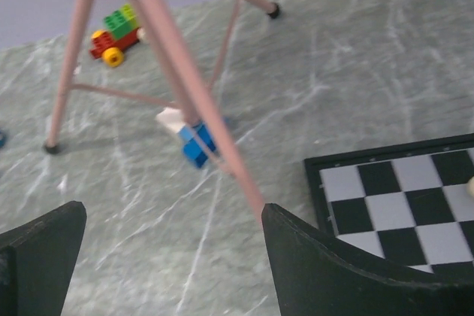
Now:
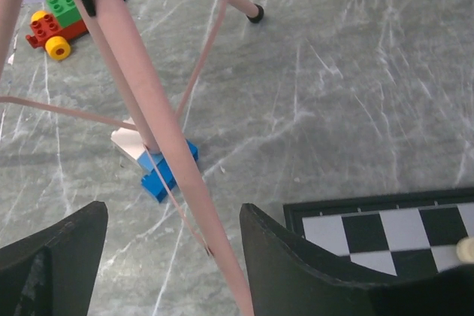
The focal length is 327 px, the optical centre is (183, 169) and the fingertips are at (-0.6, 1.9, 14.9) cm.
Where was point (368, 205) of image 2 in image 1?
[381, 154]
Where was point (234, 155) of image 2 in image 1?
[261, 126]
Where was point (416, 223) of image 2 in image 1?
[428, 166]
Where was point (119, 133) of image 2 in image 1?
[164, 113]
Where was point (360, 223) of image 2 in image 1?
[374, 170]
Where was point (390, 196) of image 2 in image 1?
[402, 146]
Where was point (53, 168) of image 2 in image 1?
[112, 149]
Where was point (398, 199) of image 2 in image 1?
[409, 148]
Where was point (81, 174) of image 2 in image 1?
[134, 151]
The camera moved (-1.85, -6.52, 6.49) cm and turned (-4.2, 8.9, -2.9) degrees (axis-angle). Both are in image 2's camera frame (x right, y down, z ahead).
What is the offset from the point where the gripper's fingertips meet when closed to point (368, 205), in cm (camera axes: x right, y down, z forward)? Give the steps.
Same point in image 1: (381, 154)
Lens distortion: small
Corrected for the turn = (381, 154) rotated by (4.2, -8.9, 2.9) degrees = (319, 140)
Parallax in y = 140 − 205 = -65 px
Pixels from centre = 140 − 169 = -29 px
Depth = (focal length × move down − pixels from centre × move ahead) / parallax = (327 × (-6.52) − (-29) × 6.49) / (-65) = (-2132.04 − (-188.21)) / (-65) = -1943.83 / (-65) = 29.9 cm
Right of the camera = (x − centre x) × depth / focal length = (368 − 183) × 29.9 / 327 = 16.9 cm
Down from the camera = (y − centre y) × depth / focal length = (205 − 169) × 29.9 / 327 = 3.3 cm
Offset = (right, down, depth) − fingertips = (16.9, 3.3, 29.9) − (-0.6, 1.9, 14.9) = (17.5, 1.4, 15.0) cm
Between the fingers? no
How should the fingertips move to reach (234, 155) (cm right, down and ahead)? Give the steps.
Same point in image 1: (261, 126)
Lens distortion: small
Corrected for the turn = (261, 126) rotated by (4.2, -8.9, 2.9) degrees = (212, 105)
Parallax in y = 105 − 155 = -50 px
Pixels from centre = 105 − 169 = -64 px
Depth = (focal length × move down − pixels from centre × move ahead) / parallax = (327 × (-6.52) − (-64) × 6.49) / (-50) = (-2132.04 − (-415.36)) / (-50) = -1716.68 / (-50) = 34.3 cm
Right of the camera = (x − centre x) × depth / focal length = (234 − 183) × 34.3 / 327 = 5.3 cm
Down from the camera = (y − centre y) × depth / focal length = (155 − 169) × 34.3 / 327 = -1.5 cm
Offset = (right, down, depth) − fingertips = (5.3, -1.5, 34.3) − (-0.6, 1.9, 14.9) = (5.9, -3.4, 19.4) cm
Between the fingers? no
